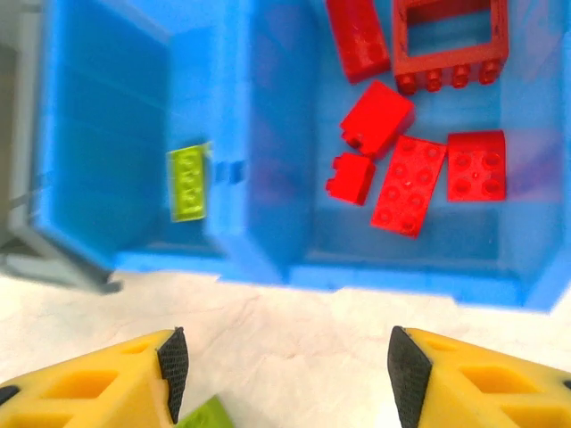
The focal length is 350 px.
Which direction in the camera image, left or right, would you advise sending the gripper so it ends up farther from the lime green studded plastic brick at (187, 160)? right
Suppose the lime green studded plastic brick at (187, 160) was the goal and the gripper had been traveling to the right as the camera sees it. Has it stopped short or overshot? overshot
